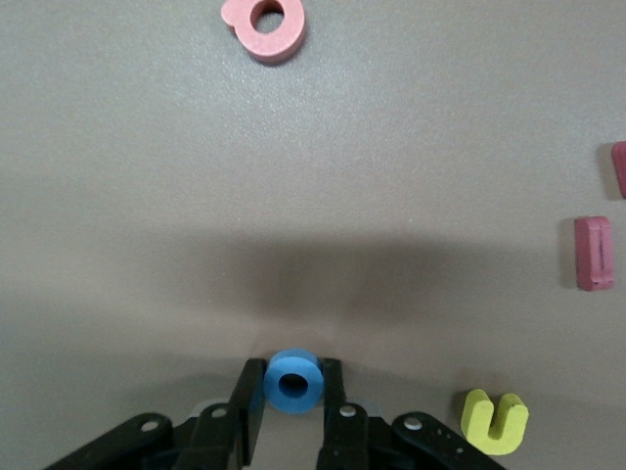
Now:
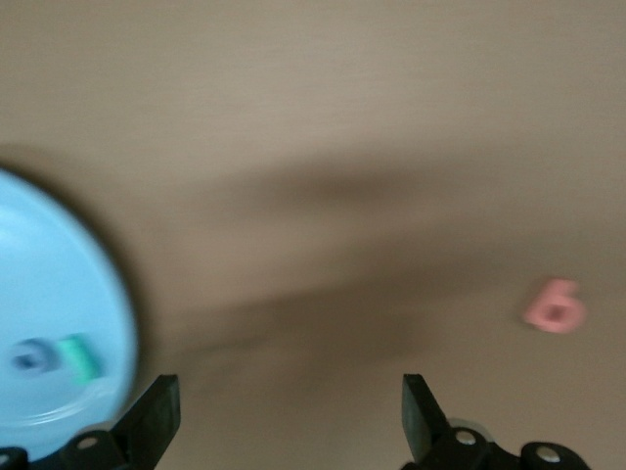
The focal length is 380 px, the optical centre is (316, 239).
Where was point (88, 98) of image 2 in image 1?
out of view
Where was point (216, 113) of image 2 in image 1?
out of view
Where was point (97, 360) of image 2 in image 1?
out of view
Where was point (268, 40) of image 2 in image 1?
out of view
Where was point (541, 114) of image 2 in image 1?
out of view
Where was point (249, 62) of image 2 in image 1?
out of view
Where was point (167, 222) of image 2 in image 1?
out of view
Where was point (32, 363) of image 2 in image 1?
out of view
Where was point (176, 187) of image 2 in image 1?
out of view
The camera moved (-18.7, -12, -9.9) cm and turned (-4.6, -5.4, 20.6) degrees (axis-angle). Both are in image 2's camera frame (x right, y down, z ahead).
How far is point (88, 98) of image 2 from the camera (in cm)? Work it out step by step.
Same point in image 1: out of view, so can't triangulate
Depth ≈ 20.4 cm
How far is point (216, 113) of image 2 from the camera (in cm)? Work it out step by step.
Same point in image 1: out of view, so can't triangulate
Depth ≈ 20.5 cm
